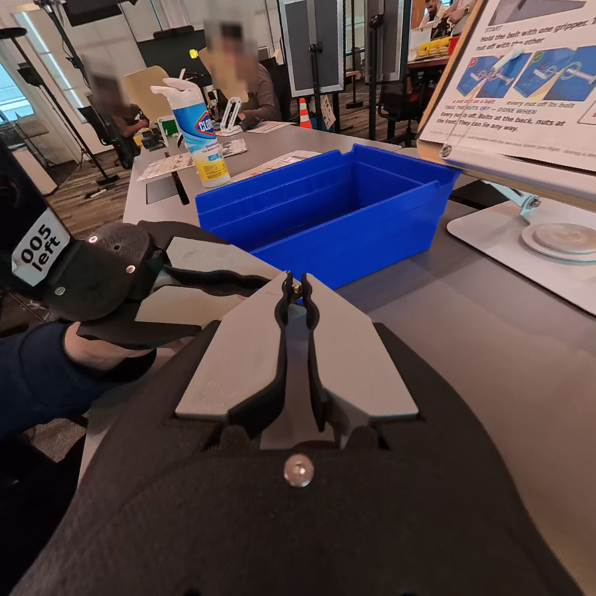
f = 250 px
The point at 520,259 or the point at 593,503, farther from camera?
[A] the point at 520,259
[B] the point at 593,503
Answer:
[A]
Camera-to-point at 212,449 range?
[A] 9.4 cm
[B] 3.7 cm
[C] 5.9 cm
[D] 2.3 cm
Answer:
[C]
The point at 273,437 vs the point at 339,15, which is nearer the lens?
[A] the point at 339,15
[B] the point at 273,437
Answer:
[B]
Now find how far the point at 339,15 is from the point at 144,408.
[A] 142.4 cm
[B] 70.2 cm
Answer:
[A]
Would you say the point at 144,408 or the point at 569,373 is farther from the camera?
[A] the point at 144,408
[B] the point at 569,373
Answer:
[B]
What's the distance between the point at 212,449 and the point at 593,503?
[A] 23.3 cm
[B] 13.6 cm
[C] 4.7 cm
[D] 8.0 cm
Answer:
[A]
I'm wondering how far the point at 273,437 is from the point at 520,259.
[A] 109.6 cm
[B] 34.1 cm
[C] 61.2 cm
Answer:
[B]
